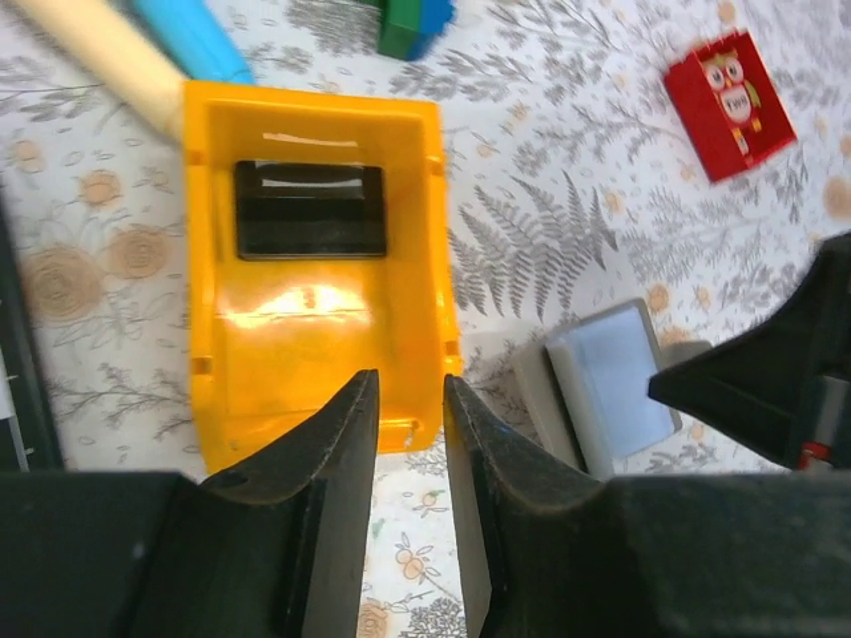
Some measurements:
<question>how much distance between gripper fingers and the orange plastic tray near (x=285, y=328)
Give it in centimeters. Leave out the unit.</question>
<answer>17.0</answer>
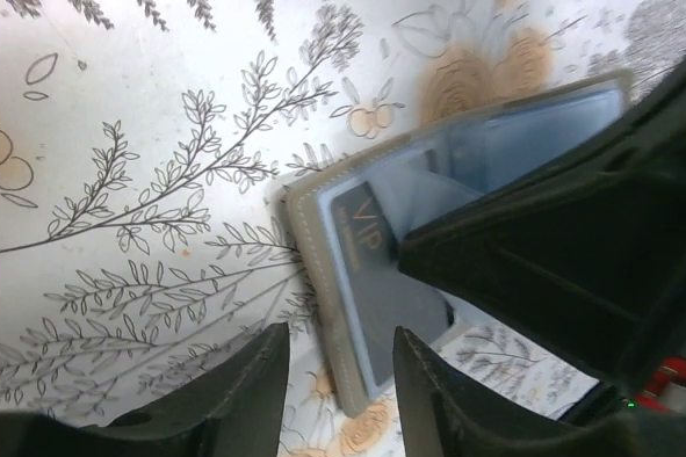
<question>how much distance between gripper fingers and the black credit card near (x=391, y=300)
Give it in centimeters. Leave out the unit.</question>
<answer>4.1</answer>
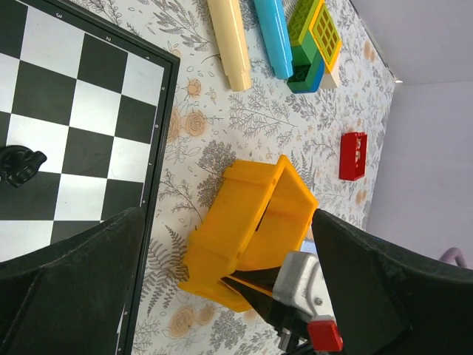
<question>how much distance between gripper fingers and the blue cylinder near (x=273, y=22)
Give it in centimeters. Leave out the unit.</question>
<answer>30.5</answer>
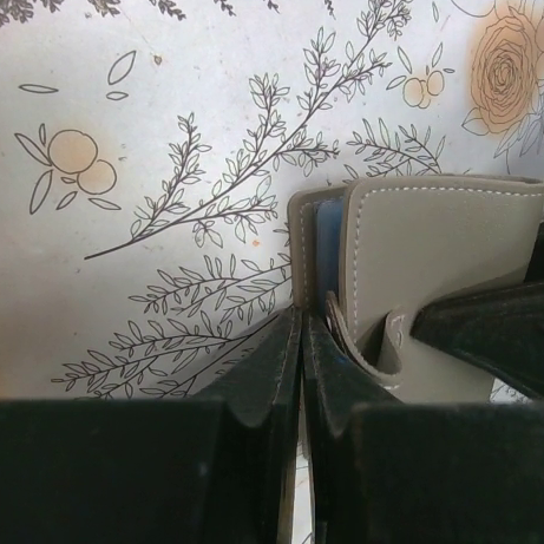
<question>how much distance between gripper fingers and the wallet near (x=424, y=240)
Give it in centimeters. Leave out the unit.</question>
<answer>4.7</answer>
